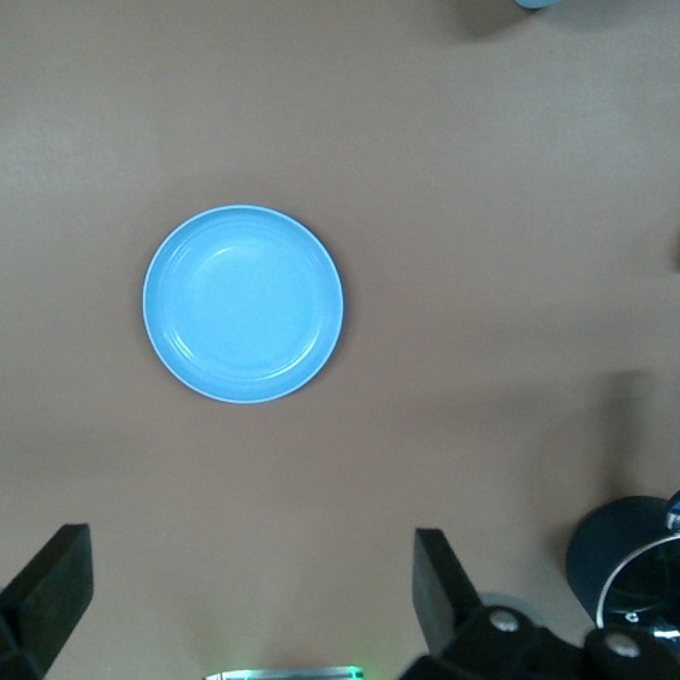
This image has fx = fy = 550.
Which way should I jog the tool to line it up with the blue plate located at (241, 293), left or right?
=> Left
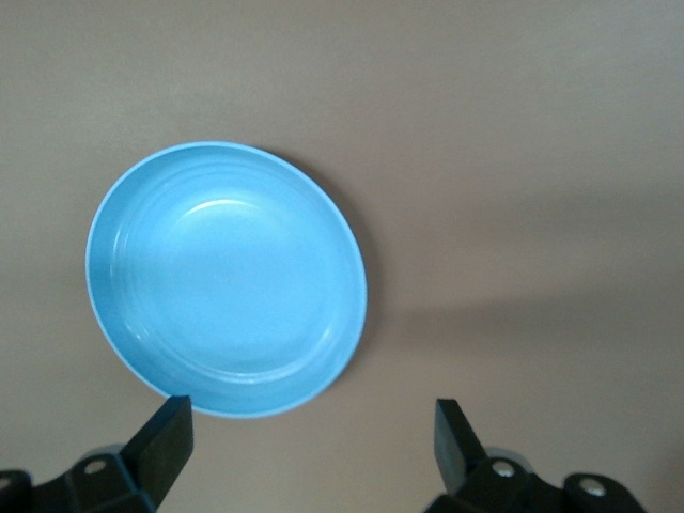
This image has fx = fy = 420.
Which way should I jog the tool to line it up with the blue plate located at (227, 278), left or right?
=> Left
